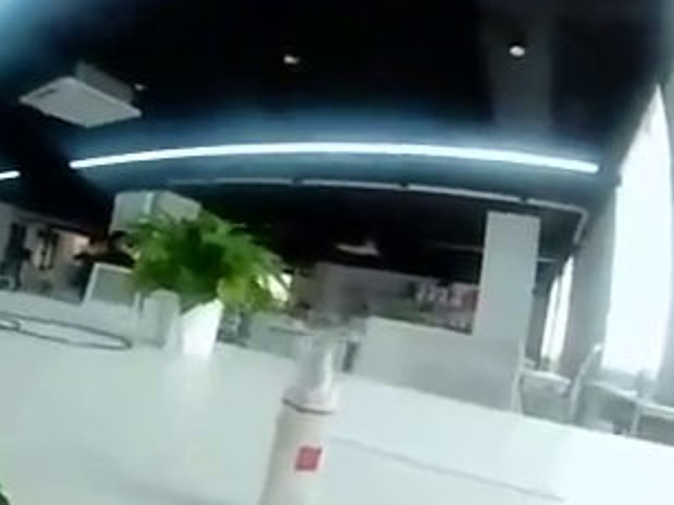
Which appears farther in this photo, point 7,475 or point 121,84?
point 121,84

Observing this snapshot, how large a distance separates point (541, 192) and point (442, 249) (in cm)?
140.7

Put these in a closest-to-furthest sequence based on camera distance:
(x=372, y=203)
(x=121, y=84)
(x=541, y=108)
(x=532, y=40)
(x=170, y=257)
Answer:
(x=170, y=257) → (x=532, y=40) → (x=541, y=108) → (x=121, y=84) → (x=372, y=203)

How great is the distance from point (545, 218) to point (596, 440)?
172.34 inches

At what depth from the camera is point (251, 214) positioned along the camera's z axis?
17.127ft

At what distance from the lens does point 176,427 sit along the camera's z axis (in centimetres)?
41.1

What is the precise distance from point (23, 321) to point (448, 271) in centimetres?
480.4

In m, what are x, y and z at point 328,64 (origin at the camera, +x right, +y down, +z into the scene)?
(0.001, -1.282, 3.029)

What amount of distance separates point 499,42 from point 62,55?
10.091 feet

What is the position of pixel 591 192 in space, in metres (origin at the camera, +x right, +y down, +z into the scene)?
(2.529, -0.647, 4.058)

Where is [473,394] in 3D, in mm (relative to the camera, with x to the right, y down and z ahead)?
(355, 335, 1100)

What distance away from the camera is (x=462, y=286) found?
203.44 inches

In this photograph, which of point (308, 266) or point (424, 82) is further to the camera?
point (308, 266)

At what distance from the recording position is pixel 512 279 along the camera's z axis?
4.629 meters

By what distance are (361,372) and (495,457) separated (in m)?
0.695

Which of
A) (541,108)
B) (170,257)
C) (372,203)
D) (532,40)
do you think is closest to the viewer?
(170,257)

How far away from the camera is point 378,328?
125.5 cm

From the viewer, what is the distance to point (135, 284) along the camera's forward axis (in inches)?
35.50

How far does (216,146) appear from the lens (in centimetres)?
416.4

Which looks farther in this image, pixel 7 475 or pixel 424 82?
pixel 424 82

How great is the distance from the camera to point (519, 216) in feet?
15.573

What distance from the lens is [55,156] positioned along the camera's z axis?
4381 millimetres

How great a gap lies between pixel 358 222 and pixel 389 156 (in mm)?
1191
